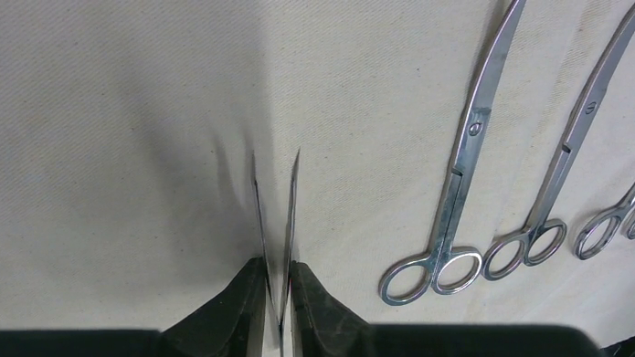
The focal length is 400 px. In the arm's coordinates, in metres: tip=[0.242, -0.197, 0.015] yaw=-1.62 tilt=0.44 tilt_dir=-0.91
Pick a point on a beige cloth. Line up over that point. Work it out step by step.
Beige cloth: pixel (87, 109)
Spot straight below the gripper: (274, 266)
Gap right in the image ~ -0.049 m
Gap up in the image ~ 0.067 m
Image right, in the arm's axes = (cos(yaw), sin(yaw)) = (cos(-1.62), sin(-1.62)) = (-0.049, -0.999)
Image up, in the arm's axes = (-sin(yaw), cos(yaw)) = (0.999, -0.049)
Move = gap right * image right + gap up * image up = -0.049 * (-0.049, -0.999) + 0.067 * (0.999, -0.049) = (0.069, 0.046) m
Target = tip + move = (0.242, -0.197) + (0.069, 0.046) = (0.311, -0.151) m
Distance to move = sqrt(0.069**2 + 0.046**2) = 0.083 m
Lined up before moving (within 0.02 m)? 0.083 >= 0.02, so no
